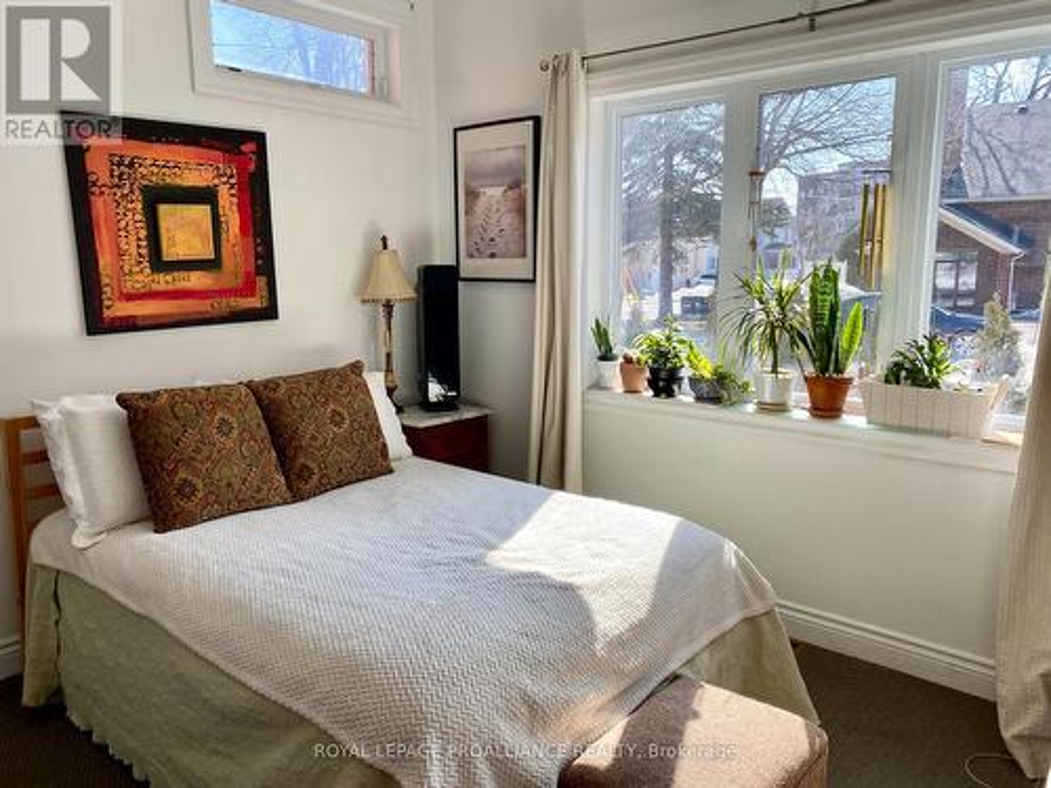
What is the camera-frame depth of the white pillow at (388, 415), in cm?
308.2
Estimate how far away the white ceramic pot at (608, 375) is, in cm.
342.0
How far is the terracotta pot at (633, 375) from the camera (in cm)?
331.4
